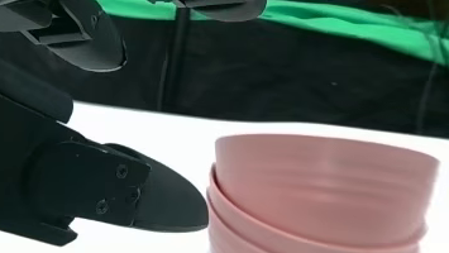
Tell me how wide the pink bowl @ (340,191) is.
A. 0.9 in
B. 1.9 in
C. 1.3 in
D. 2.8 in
B.

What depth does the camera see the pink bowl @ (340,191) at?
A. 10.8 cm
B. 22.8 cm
B.

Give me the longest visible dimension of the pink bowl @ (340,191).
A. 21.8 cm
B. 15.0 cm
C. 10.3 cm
C.

